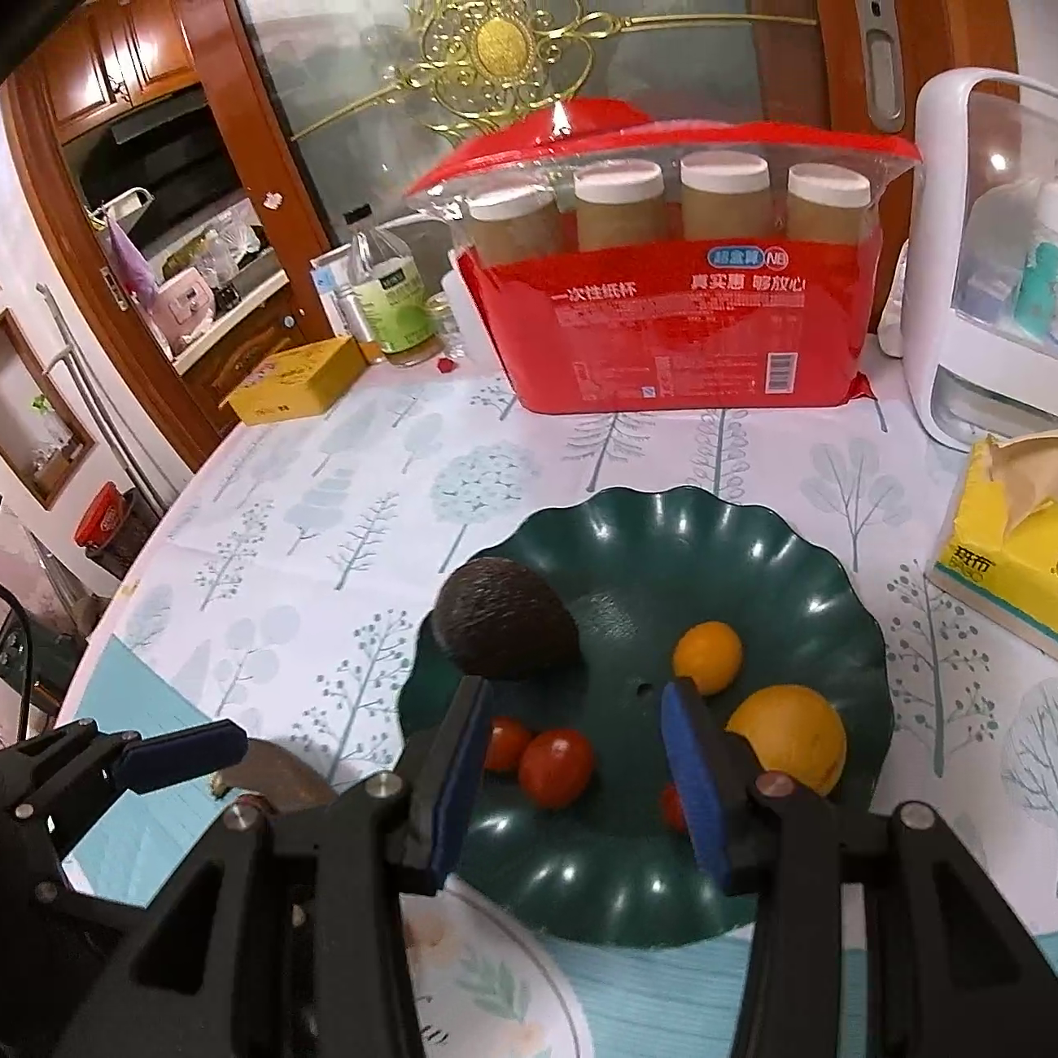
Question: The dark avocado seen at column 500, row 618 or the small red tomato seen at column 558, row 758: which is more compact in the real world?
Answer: The small red tomato.

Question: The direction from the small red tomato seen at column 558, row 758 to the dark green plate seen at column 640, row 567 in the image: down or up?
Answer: Up.

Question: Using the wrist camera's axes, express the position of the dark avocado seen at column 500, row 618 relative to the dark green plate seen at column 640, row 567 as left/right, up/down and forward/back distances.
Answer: Left: 7.1 cm, down: 2.2 cm, back: 5.5 cm.

